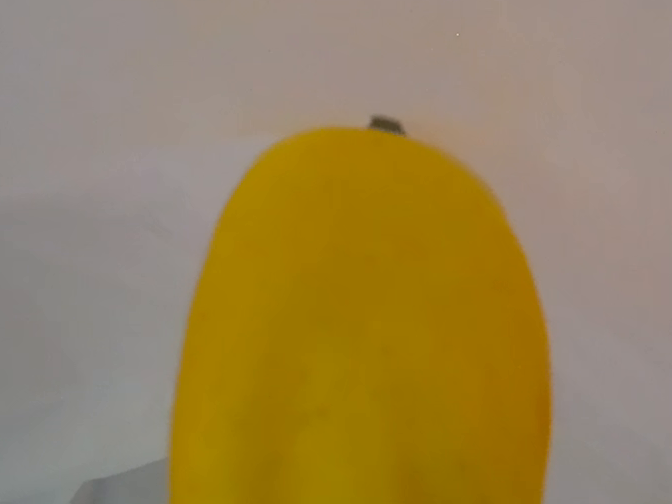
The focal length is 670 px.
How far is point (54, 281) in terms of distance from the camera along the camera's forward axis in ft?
0.889

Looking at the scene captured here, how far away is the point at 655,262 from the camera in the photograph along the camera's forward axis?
274 mm

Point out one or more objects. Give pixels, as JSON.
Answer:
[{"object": "long yellow fruit", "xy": [357, 452]}]

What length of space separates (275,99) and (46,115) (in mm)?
106

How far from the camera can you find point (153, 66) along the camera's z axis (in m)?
0.344

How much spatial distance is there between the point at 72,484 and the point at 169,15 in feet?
0.774

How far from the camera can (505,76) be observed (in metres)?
0.339

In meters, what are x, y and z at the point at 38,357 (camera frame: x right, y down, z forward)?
(-0.104, 0.034, 0.253)

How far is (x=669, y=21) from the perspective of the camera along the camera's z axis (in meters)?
0.328

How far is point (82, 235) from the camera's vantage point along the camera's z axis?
0.929 feet

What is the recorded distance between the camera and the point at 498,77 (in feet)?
1.113

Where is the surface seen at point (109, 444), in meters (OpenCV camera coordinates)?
(-0.074, 0.058, 0.236)

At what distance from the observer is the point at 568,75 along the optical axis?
338 mm
